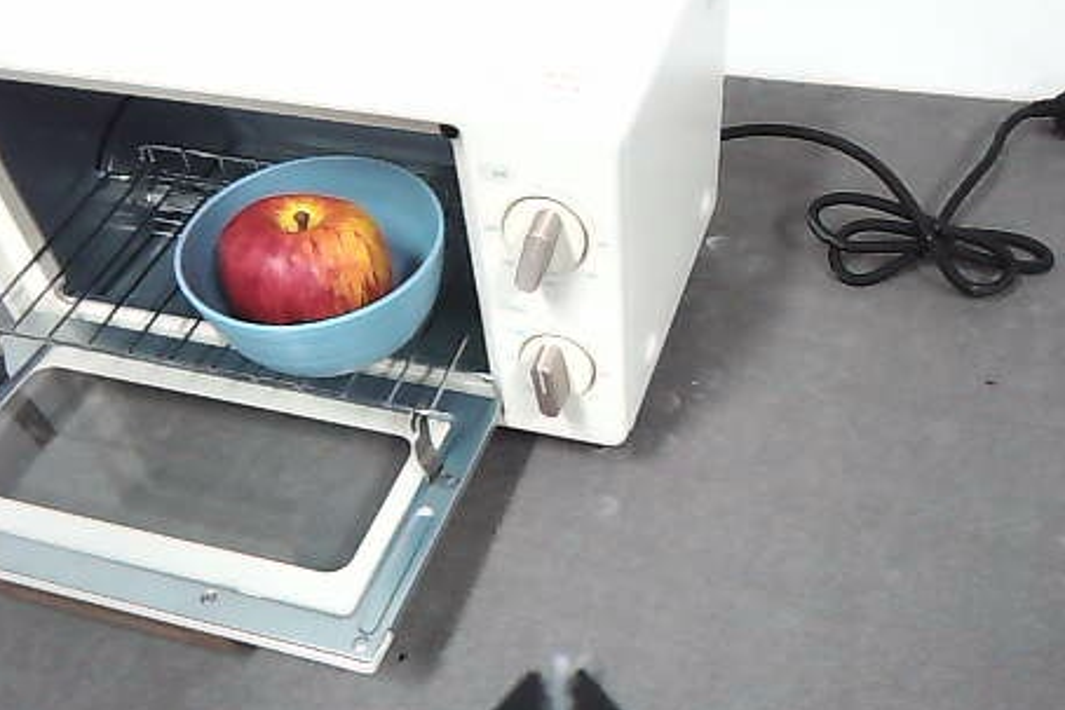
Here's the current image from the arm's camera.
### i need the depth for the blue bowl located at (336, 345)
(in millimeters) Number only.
448

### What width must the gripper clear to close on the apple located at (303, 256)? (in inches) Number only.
2.9

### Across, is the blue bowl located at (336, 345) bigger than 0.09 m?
yes

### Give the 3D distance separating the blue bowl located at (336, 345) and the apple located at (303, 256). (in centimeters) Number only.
3.9

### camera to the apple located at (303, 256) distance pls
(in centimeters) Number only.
44.4

